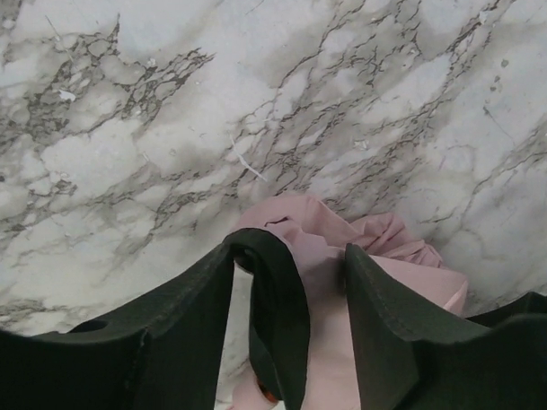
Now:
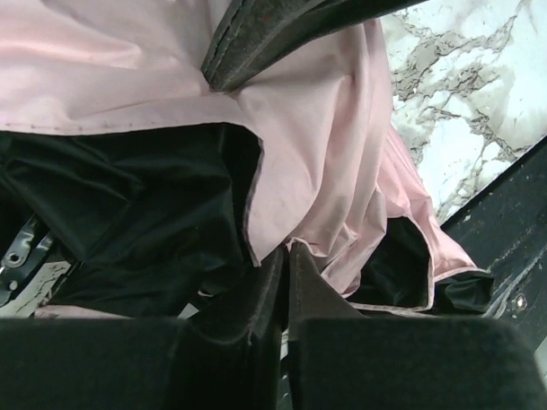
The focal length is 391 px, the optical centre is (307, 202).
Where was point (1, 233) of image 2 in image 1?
moved
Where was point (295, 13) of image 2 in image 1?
moved
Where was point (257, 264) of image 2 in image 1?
on the gripper
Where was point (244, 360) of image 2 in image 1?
on the gripper
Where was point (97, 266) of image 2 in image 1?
moved
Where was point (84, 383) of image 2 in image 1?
on the gripper
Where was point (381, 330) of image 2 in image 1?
on the gripper
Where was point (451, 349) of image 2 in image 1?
on the gripper
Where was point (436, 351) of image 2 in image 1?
on the gripper
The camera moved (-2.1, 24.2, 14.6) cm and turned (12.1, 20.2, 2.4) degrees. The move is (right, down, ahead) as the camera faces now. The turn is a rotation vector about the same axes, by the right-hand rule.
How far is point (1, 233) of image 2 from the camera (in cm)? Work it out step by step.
Match in image 1: it moved, so can't triangulate
Depth by eye ≈ 8.1 cm
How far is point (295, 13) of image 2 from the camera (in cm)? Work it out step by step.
Match in image 1: it moved, so can't triangulate
Depth by eye ≈ 7.1 cm
